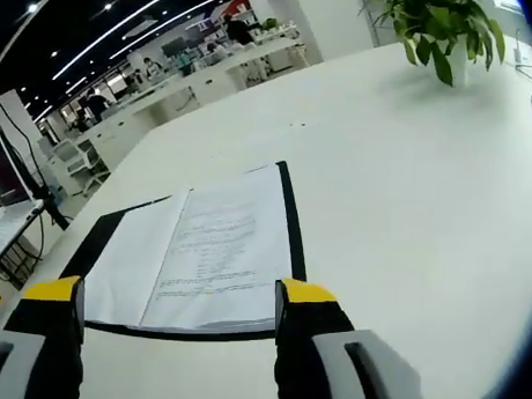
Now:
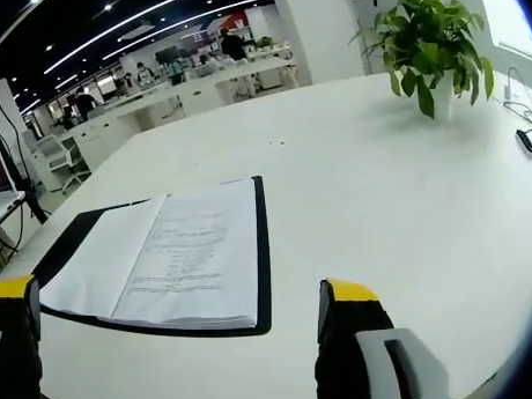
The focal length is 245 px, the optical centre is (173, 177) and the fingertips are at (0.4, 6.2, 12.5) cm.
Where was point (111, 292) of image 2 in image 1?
[139, 297]
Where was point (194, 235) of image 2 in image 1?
[222, 230]
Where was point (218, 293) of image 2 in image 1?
[251, 292]
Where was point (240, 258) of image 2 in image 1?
[272, 253]
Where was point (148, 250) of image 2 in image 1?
[175, 250]
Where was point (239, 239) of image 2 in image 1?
[270, 232]
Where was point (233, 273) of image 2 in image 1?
[265, 270]
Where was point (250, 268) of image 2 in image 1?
[283, 263]
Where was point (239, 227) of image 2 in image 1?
[268, 218]
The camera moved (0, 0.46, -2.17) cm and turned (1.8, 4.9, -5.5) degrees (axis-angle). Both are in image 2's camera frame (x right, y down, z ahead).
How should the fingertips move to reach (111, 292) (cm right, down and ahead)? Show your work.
In image 1: (139, 297)
Lens distortion: large, but it mostly cancels out here
With the camera's turn undone = (139, 297) rotated by (-1.8, -4.9, 5.5) degrees = (104, 304)
Disparity in y = 304 − 292 = 12 px
Pixels from centre = 304 − 177 = 127 px
Depth = (focal length × move down − pixels from centre × move ahead) ÷ disparity = (245 × 0.46 − 127 × (-2.17)) ÷ 12 = (112.7 − (-275.59)) ÷ 12 = 388.29 ÷ 12 = 32.4 cm
Right of the camera ≈ -9.2 cm
Down from the camera ≈ 16.9 cm
From the fingertips = (right, down, depth) − fingertips = (-9.2, 16.9, 32.4) − (0.4, 6.2, 12.5) = (-9.6, 10.7, 19.9) cm
If I closed now, would that point be between the fingertips? no
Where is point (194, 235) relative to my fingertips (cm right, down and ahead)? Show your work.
In image 1: (222, 230)
Lens distortion: small
With the camera's turn undone = (222, 230) rotated by (-1.8, -4.9, 5.5) degrees = (195, 241)
Disparity in y = 241 − 235 = 6 px, too small to triangulate
Depth by eye ≈ 37.5 cm
Right of the camera ≈ 3.3 cm
Down from the camera ≈ 9.1 cm
From the fingertips = (right, down, depth) − fingertips = (3.3, 9.1, 37.5) − (0.4, 6.2, 12.5) = (2.9, 2.9, 25.0) cm
If I closed now, would that point be between the fingertips? no
